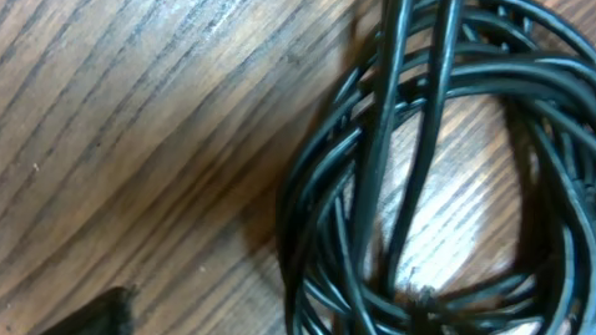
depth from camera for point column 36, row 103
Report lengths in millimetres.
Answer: 107 millimetres
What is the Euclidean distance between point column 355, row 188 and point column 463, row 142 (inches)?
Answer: 1.9 inches
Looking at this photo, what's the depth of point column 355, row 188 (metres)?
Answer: 0.105 metres
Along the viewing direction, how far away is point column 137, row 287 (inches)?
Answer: 4.8 inches
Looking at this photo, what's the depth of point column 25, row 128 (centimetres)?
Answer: 10.8 centimetres
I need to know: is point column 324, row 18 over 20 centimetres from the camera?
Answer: no
